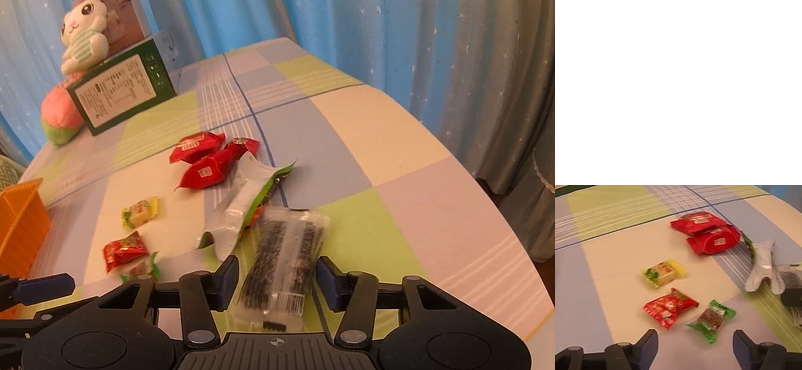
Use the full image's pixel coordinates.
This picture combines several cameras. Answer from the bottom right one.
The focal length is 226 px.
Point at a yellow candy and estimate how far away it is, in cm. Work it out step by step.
Pixel: (664, 273)
Endpoints: (659, 262), (669, 282)
Apparent span = √((669 - 659)² + (282 - 262)²) = 22 px
True span ≈ 2.5 cm
Distance = focal length · true span / apparent span = 226 · 2.5 / 22 = 25.7 cm
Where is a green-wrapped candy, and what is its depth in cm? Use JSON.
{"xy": [712, 320], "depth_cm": 20.6}
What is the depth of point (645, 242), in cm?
29.2
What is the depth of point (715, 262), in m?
0.281
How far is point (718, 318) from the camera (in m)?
0.208
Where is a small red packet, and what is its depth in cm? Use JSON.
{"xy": [669, 307], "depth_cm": 20.6}
